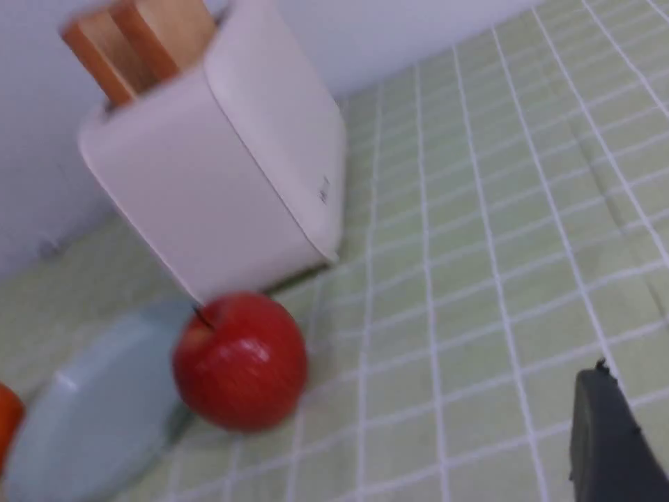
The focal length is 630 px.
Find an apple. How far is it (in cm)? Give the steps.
Pixel: (240, 354)
Endpoints: (213, 423), (272, 300)
Apparent size = sqrt((272 - 213)^2 + (423 - 300)^2) = 136 px
Physical size: about 8.1 cm
Distance from the camera = focal length * physical size / apparent size = 630 * 8.1 / 136 = 37.5 cm
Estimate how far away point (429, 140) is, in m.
0.59
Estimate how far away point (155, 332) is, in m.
0.56
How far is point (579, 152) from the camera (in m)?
0.46
